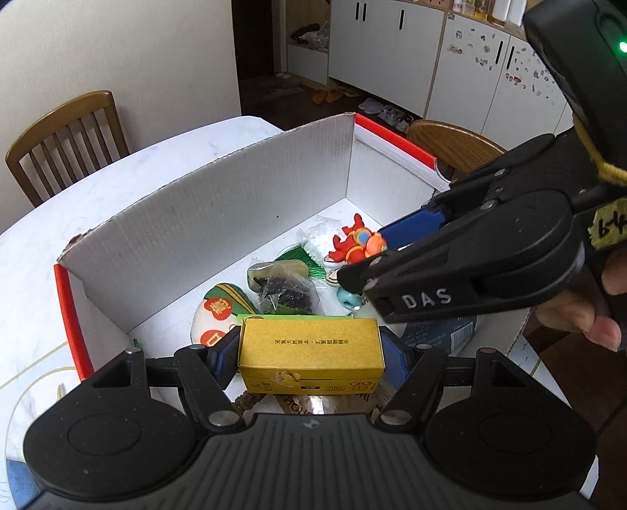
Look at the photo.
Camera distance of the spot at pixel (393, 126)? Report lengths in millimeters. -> Its depth is about 1947 millimeters.
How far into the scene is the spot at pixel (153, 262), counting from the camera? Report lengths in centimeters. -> The camera is 20.4 centimeters from the spot at pixel (153, 262).
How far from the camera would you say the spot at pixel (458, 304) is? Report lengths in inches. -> It's about 3.3 inches away.
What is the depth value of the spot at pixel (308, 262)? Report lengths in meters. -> About 0.264 meters from the camera.
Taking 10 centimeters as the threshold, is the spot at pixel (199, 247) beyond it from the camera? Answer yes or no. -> Yes
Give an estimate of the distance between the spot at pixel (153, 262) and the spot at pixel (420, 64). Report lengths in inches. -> My estimate is 76.8 inches.
